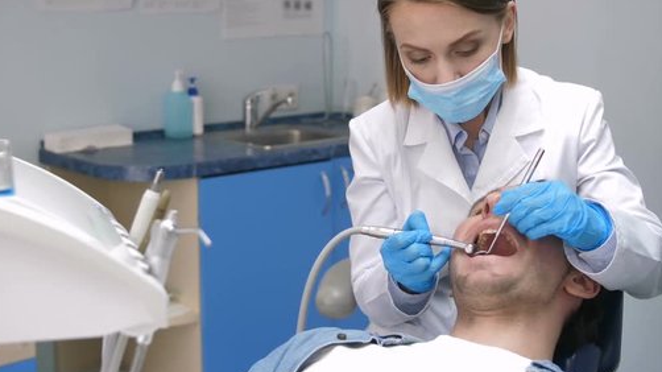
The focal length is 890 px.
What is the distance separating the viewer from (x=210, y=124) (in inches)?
118

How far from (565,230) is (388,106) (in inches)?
19.9

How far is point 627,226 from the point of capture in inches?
52.9

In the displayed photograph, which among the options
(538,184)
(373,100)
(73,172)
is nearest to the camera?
(538,184)

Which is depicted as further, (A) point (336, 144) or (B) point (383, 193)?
(A) point (336, 144)

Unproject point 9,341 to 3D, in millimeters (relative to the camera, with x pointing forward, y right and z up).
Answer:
(748, -274, -132)

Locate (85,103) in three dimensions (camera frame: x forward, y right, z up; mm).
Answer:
(2679, -751, 252)

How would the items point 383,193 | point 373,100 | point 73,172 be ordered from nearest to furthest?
1. point 383,193
2. point 73,172
3. point 373,100

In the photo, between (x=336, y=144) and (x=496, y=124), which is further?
(x=336, y=144)

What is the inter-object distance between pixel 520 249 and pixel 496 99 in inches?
12.8

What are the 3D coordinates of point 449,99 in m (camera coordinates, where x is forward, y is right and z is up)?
(1.49, 0.20, 0.15)

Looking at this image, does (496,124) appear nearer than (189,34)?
Yes

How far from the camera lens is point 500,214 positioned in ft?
4.50

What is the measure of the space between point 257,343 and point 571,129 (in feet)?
4.57

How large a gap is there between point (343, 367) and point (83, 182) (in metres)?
1.56

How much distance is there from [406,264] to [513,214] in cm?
19

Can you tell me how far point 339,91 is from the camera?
3.41m

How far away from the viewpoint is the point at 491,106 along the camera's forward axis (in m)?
1.61

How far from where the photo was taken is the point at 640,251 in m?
1.35

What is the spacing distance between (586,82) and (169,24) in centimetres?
131

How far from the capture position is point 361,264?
1630mm

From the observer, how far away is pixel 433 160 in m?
1.59

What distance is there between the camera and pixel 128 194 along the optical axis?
2.59 meters
